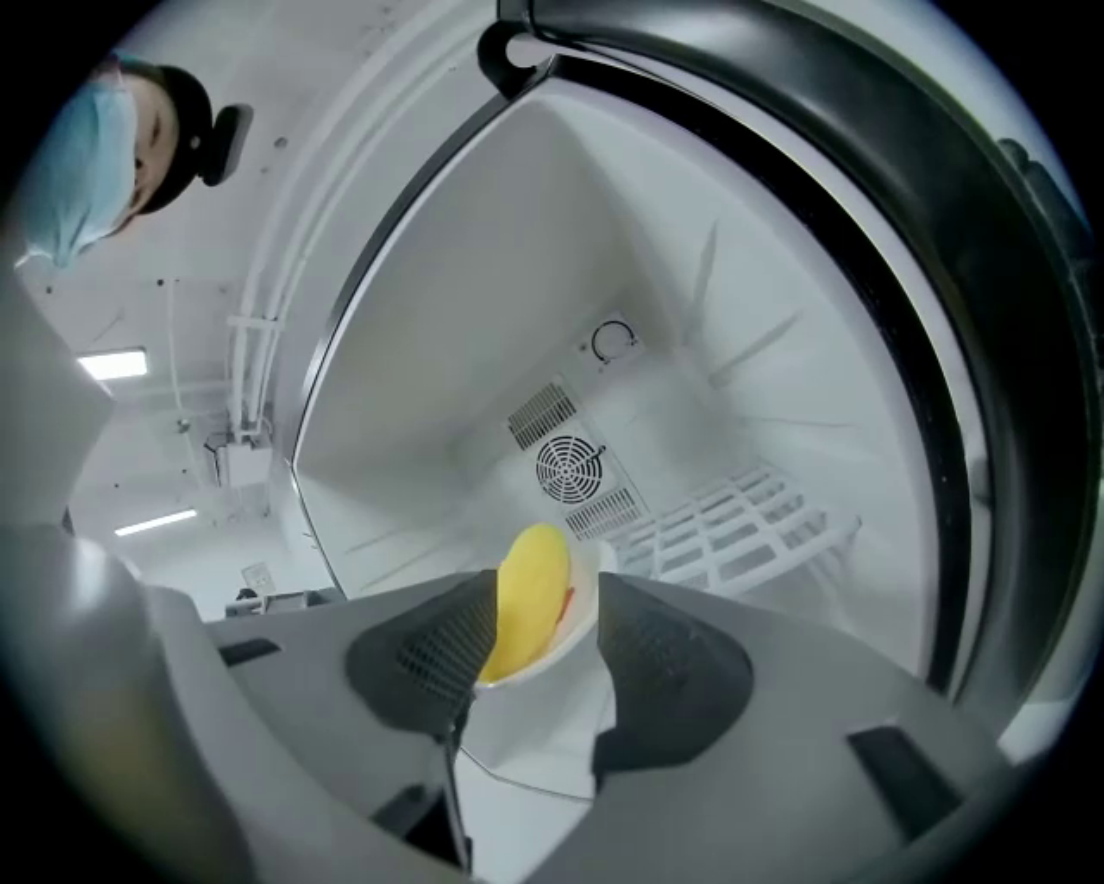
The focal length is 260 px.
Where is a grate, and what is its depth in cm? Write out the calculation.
Location: (549, 406)
Edge pixels: (512, 434), (567, 395)
Size in pixels = sqrt((567 - 512)^2 + (434 - 395)^2) = 67 px
Physical size: about 8.6 cm
Depth = focal length * physical size / size in pixels = 260 * 8.6 / 67 = 33.4 cm
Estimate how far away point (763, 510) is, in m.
0.132
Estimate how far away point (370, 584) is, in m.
0.218
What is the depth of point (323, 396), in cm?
16.7
